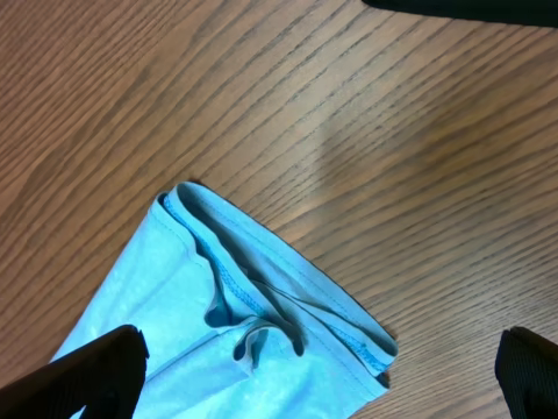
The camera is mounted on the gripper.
[INFO] claw tip to the blue cloth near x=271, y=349 distance: 0.16m
